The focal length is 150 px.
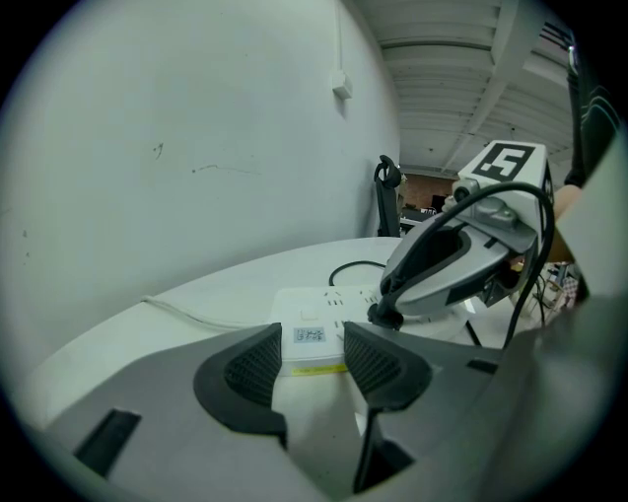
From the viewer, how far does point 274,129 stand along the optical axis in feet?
0.930

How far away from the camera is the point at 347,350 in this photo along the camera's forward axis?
0.095 meters

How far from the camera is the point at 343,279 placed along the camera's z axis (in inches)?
10.27

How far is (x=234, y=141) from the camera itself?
0.226 metres

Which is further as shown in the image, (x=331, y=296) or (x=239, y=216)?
(x=239, y=216)

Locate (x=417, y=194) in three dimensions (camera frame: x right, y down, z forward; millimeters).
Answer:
(3684, -2010, 4479)

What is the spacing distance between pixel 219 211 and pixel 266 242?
13.5 cm

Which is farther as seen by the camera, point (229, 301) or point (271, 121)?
point (271, 121)

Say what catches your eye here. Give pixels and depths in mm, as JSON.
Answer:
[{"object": "power strip", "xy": [309, 329], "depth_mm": 114}]

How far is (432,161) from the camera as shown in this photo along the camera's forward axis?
3.444 m

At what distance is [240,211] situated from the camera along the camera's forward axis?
28.0 cm

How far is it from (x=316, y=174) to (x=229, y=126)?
0.292 m

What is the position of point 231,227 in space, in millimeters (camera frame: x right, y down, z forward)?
(-165, -47, 273)

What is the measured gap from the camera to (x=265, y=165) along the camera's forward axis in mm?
297

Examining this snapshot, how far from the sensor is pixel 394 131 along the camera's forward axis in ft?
4.448

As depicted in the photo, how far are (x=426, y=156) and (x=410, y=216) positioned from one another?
6.654 ft

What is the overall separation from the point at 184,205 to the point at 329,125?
51.2 centimetres

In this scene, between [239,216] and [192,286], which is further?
[239,216]
